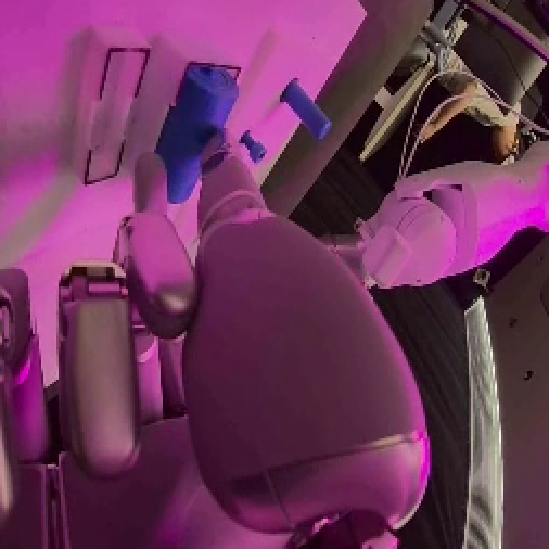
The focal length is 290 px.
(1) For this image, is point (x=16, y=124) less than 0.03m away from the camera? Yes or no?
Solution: No.
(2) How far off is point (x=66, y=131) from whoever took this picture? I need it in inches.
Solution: It's about 3.6in away.
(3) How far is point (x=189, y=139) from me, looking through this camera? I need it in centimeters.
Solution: It's 12.5cm away.
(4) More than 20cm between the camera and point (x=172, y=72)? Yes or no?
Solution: No.
